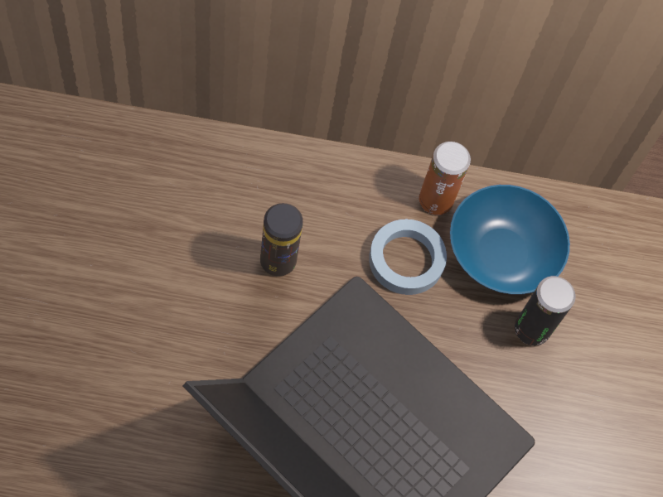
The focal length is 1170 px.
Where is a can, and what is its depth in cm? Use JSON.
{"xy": [544, 311], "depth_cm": 156.4}
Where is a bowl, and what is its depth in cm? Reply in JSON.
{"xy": [509, 238], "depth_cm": 173.9}
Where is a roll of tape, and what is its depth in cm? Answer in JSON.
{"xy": [418, 234], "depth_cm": 171.3}
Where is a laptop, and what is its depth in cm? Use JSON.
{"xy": [365, 410], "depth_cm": 159.5}
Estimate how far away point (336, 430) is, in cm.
157.9
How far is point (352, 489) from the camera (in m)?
1.536
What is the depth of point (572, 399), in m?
1.644
